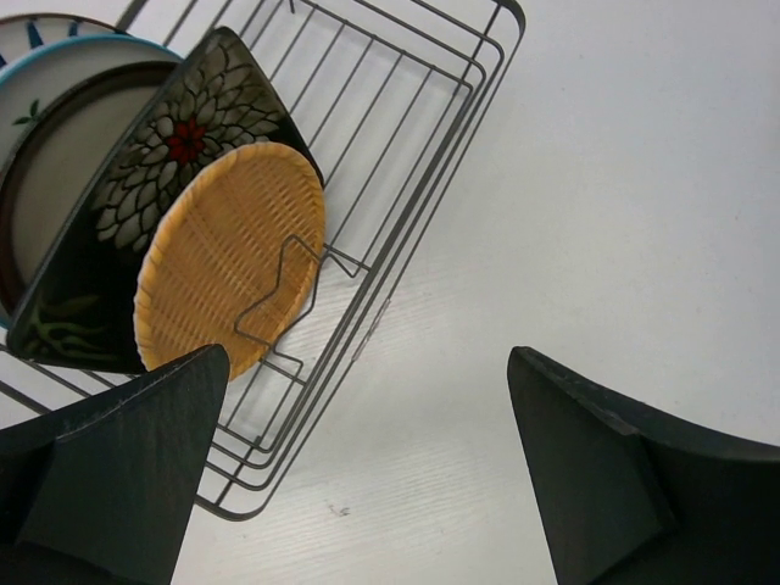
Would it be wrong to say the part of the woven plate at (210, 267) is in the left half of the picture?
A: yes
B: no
B
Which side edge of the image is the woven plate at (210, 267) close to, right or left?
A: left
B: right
A
